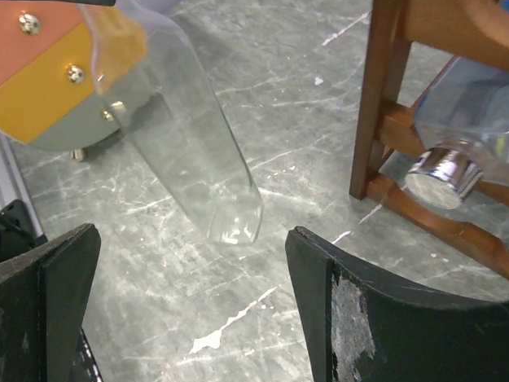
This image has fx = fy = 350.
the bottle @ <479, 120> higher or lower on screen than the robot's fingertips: Higher.
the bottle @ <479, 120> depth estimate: 20 centimetres.
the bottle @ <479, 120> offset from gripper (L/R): 16 centimetres to the right.
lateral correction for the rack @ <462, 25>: Right.
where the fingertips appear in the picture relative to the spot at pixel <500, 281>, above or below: Above.
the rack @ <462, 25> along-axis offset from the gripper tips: 9 centimetres.
